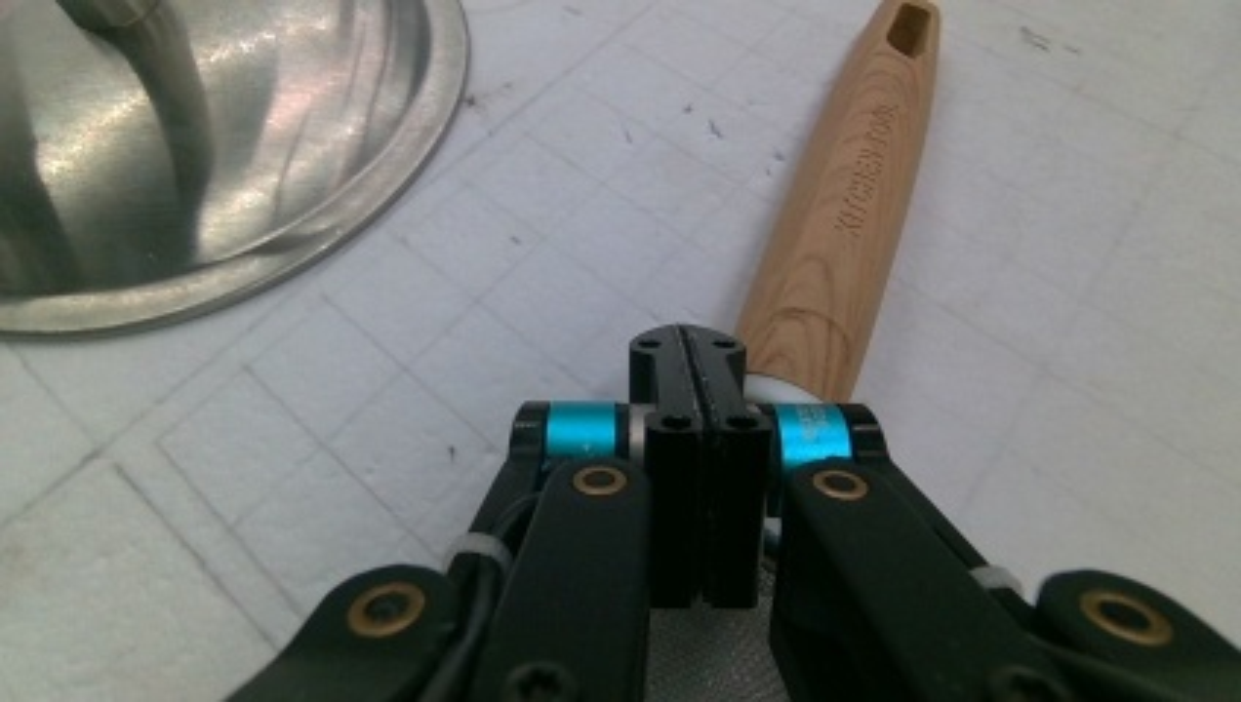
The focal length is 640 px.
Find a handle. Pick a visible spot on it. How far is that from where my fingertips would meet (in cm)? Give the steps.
Where the fingertips would meet: at (675, 393), depth: about 11.4 cm
Handle: at (856, 191), depth: about 12.1 cm
Ahead = object depth - fingertip depth = 12.1 - 11.4 = 0.7 cm
Right of the fingertips: about 3.5 cm
Down from the fingertips: about -3.8 cm
Straight-line distance = sqrt(ahead^2 + right^2 + down^2) = sqrt(0.7^2 + 3.5^2 + (-3.8)^2) = 5.2 cm
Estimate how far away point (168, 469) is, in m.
0.113
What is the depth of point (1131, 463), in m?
0.114
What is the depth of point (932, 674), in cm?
4.5
